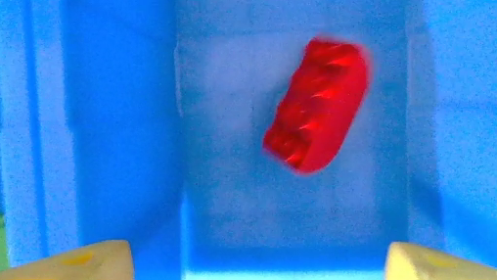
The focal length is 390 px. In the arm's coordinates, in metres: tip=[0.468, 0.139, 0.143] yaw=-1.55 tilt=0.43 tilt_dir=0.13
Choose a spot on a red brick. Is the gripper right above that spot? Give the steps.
Red brick: at (317, 104)
Spot straight below the gripper: (269, 174)
Error right in the image ~ 0.022 m
Error up in the image ~ 0.040 m
Image right, in the arm's axes = (cos(yaw), sin(yaw)) = (cos(-1.55), sin(-1.55)) = (0.021, -1.000)
Image up, in the arm's axes = (-sin(yaw), cos(yaw)) = (1.000, 0.021)
Move = error right * image right + error up * image up = 0.022 * (0.021, -1.000) + 0.040 * (1.000, 0.021) = (0.040, -0.021) m
New position = tip + move = (0.468, 0.139) + (0.040, -0.021) = (0.508, 0.118) m
Length of the move = sqrt(0.040**2 + (-0.021)**2) = 0.045 m
Lined up (within 0.02 m)? 0.045 >= 0.02, so no
